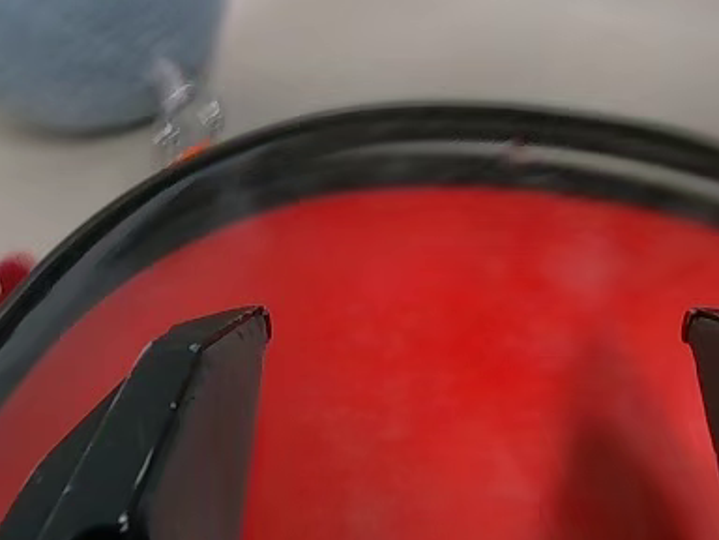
Q1. How far off is point 596,194 from point 487,484? In cm, please. Reply in plain English.
A1. That's roughly 7.2 centimeters.

Q2. How far off is point 407,469 from point 480,449? In cm, please. Reply in plain English.
A2. That's roughly 1.2 centimeters.

Q3. How far off is point 132,117 from point 521,190? In cm, please. Reply in plain English.
A3. That's roughly 10.2 centimeters.

Q4. Compute the depth of point 156,452 in camera coordinates. In cm, please. Reply in plain English.
A4. 6.7 centimeters from the camera.

Q5. How much farther away does point 521,190 sit than point 407,469? In cm, please. Reply in plain English.
A5. Looks like 4.3 centimeters.

Q6. Depth to point 487,484, please. In cm, please. Reply in plain English.
A6. 11.3 centimeters, roughly.

Q7. How far off is point 596,194 from whoever took this picture? In cm, please. Reply in plain English.
A7. Approximately 15.5 centimeters.

Q8. How much distance separates the camera from point 480,449? In cm, please. Reply in plain English.
A8. Roughly 11.8 centimeters from the viewpoint.

